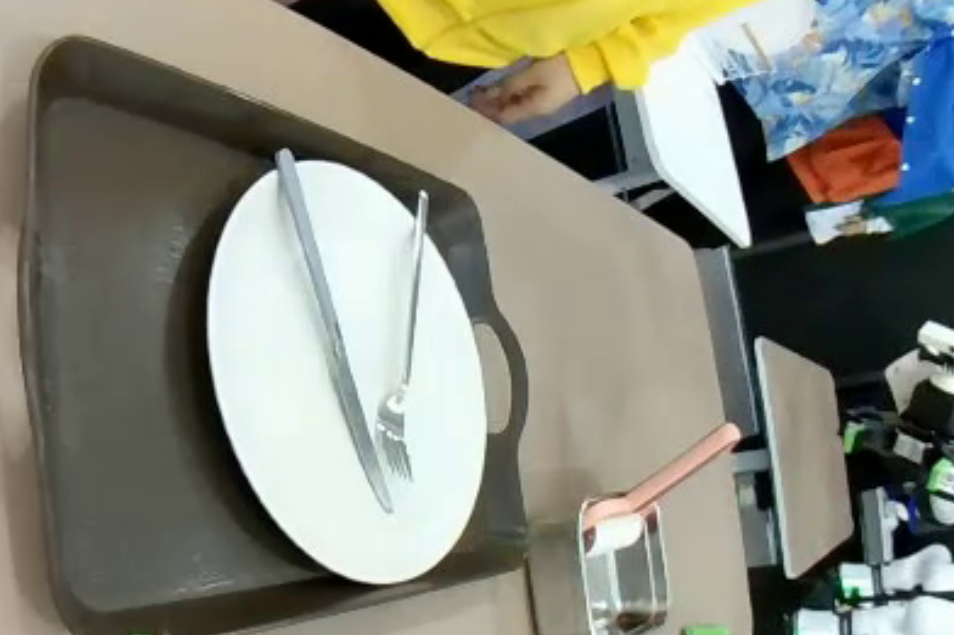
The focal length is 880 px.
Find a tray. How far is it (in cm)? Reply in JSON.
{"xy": [164, 543], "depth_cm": 40.7}
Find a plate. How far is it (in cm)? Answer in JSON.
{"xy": [278, 402], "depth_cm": 46.6}
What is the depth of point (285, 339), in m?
0.480
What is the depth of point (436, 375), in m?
0.592
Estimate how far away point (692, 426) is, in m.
1.097
